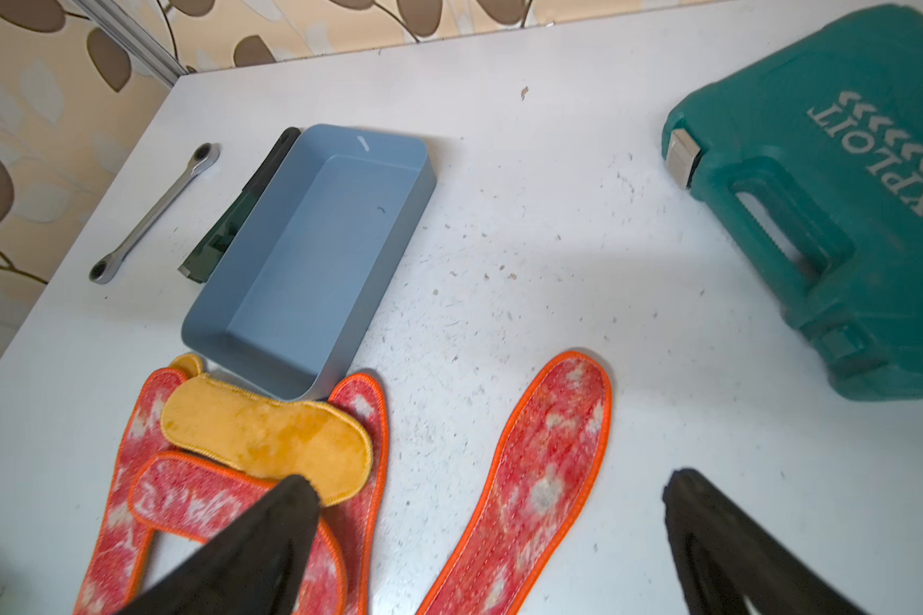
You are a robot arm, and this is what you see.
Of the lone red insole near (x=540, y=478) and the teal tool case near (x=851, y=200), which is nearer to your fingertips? The lone red insole
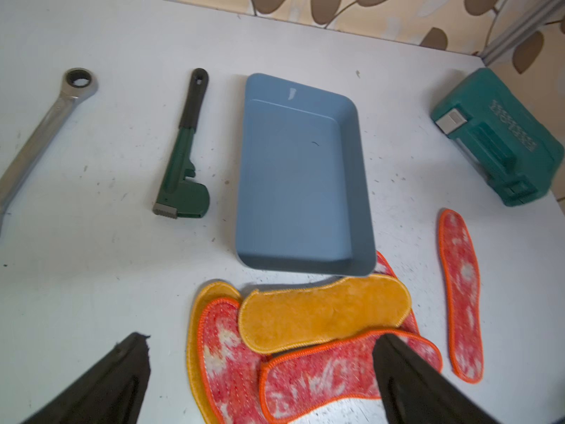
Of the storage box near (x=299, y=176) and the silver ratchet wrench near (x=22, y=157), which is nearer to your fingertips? The storage box
